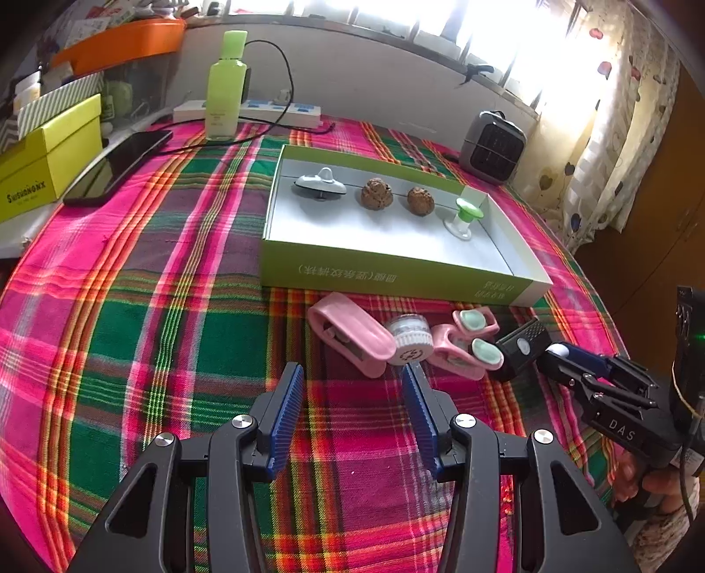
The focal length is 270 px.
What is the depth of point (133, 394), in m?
0.10
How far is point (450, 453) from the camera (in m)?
0.07
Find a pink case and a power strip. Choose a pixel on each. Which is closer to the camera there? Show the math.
Pink case: at (348, 335), depth ≈ 12.7 cm
Power strip: at (246, 113), depth ≈ 32.7 cm
Compare the depths: 12.7 < 32.7
Closer: pink case
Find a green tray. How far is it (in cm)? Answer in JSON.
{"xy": [397, 270], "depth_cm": 15.8}
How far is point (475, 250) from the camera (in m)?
0.25
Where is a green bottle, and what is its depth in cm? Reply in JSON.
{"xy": [224, 87], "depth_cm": 22.6}
